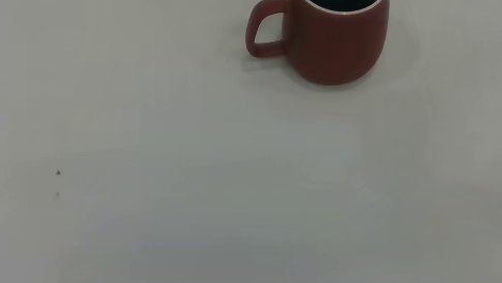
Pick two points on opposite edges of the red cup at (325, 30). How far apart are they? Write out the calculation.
Physical size ≈ 12.3 cm
Edges: (246, 30), (386, 30)
Size in the image = 386 - 246 = 140 px
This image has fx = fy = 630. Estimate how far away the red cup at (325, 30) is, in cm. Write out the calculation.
Depth = focal length * physical size / size in the image = 630 * 12.3 / 140 = 55.4 cm
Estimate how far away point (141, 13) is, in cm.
63.2
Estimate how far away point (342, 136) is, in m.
0.57
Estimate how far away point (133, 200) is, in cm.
54.4
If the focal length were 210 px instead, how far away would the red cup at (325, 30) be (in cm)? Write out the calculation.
Depth = focal length * physical size / size in the image = 210 * 12.3 / 140 = 18.4 cm
